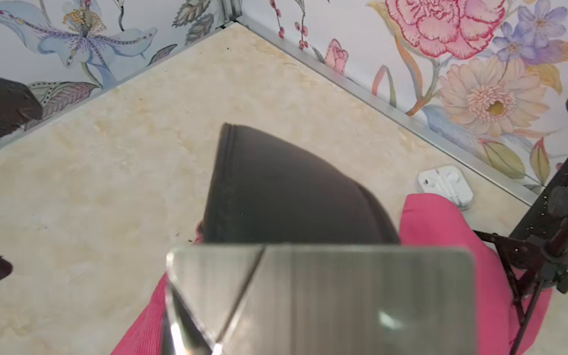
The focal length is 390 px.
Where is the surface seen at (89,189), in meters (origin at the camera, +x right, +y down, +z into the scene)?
(-0.258, 0.019, 0.543)

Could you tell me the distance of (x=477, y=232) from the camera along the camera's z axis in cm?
40.6

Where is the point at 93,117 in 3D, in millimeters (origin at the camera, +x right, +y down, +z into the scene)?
(-292, -82, 637)

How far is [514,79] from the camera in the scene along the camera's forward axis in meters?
0.44

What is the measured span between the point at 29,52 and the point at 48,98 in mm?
76

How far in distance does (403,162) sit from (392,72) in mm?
140

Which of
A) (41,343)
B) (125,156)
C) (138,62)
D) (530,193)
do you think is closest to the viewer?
(41,343)

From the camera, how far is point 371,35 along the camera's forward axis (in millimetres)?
577

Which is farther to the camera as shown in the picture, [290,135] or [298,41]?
[298,41]

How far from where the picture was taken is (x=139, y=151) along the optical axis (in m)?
0.58

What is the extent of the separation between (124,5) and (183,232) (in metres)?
0.43

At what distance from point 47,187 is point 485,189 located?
58.1cm

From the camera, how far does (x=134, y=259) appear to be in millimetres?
467

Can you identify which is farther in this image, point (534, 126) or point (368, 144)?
point (368, 144)

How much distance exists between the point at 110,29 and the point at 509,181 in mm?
677

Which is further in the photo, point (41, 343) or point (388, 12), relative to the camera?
point (388, 12)

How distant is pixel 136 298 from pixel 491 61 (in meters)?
0.48

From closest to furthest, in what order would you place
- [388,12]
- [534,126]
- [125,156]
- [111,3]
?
[534,126] < [388,12] < [125,156] < [111,3]

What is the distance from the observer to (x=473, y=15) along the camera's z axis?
44.2 cm

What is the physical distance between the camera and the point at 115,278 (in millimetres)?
453

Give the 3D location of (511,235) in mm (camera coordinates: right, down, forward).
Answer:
(237, 57, 379)

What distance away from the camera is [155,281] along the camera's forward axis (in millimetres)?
445

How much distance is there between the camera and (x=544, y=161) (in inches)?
17.88
